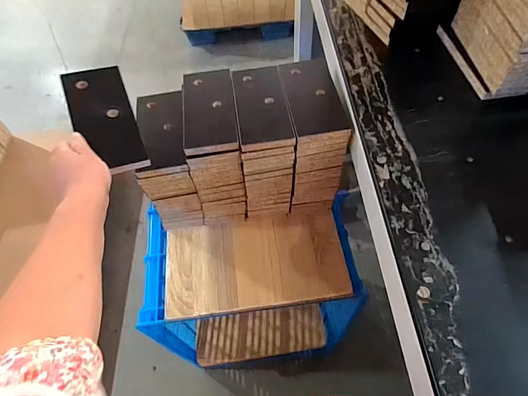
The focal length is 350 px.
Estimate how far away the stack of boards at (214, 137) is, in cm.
71.3
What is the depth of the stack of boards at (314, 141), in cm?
71.0
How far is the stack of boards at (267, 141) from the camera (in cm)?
70.9
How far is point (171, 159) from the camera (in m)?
0.665
